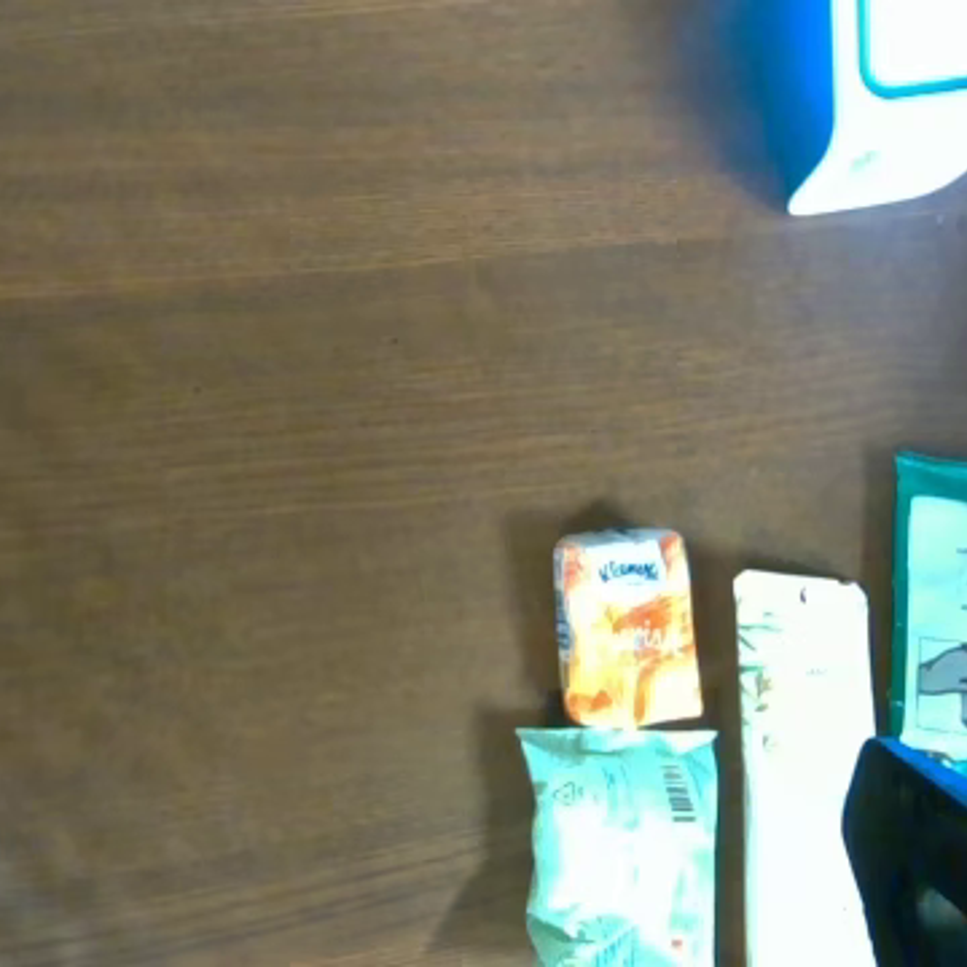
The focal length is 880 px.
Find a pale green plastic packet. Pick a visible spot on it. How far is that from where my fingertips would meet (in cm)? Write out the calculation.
Where the fingertips would meet: at (413, 794), depth ~ 9.5 cm
Pale green plastic packet: at (624, 783), depth ~ 34.4 cm
Ahead = object depth - fingertip depth = 34.4 - 9.5 = 24.9 cm
Right of the fingertips ~ 8.1 cm
Down from the fingertips ~ 8.4 cm
Straight-line distance = sqrt(ahead**2 + right**2 + down**2) = sqrt(24.9**2 + 8.1**2 + 8.4**2) = 27.5 cm
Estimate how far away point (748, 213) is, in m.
0.409
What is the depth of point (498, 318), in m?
0.387
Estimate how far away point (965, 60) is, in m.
0.353
